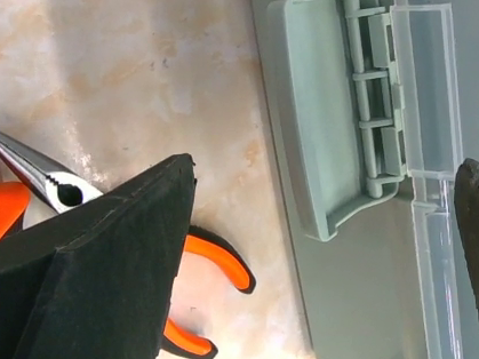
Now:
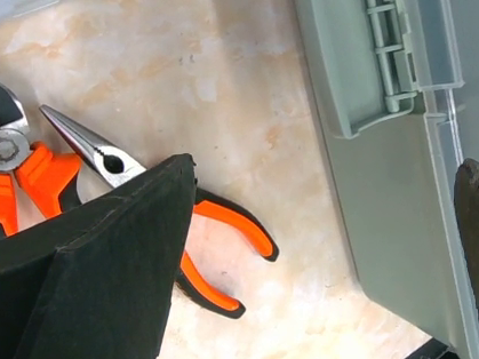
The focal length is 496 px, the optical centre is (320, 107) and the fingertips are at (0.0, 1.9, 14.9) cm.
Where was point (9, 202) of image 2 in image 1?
out of view
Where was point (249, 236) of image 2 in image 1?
[222, 266]
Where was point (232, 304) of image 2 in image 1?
[203, 347]
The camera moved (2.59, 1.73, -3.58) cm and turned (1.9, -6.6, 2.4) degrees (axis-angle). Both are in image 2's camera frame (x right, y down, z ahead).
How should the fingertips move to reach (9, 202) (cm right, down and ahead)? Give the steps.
Same point in image 1: out of view, so can't triangulate
Estimated depth ≈ 20.6 cm
Right of the camera ≈ -13.1 cm
Down from the camera ≈ 4.0 cm
Offset = (right, down, depth) − fingertips = (-13.1, 4.0, 20.6) − (0.0, 1.9, 14.9) = (-13.1, 2.1, 5.7) cm
Between the fingers? no
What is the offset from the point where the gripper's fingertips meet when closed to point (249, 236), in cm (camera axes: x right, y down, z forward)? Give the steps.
Same point in image 1: (222, 266)
Lens distortion: small
Corrected for the turn = (222, 266) rotated by (-1.9, 6.6, -2.4) degrees = (287, 285)
Shift in y = 285 − 236 = 49 px
Pixels from centre = 285 − 107 = 178 px
Depth = (focal length × move down − pixels from centre × move ahead) ÷ shift = (496 × 1.73 − 178 × (-3.58)) ÷ 49 = (858.08 − (-637.24)) ÷ 49 = 1495.32 ÷ 49 = 30.5 cm
Right of the camera = (x − centre x) × depth ÷ focal length = (249 − 320) × 30.5 ÷ 496 = -4.4 cm
Down from the camera = (y − centre y) × depth ÷ focal length = (236 − 107) × 30.5 ÷ 496 = 7.9 cm
Offset = (right, down, depth) − fingertips = (-4.4, 7.9, 30.5) − (0.0, 1.9, 14.9) = (-4.4, 6.0, 15.6) cm
Between the fingers? no
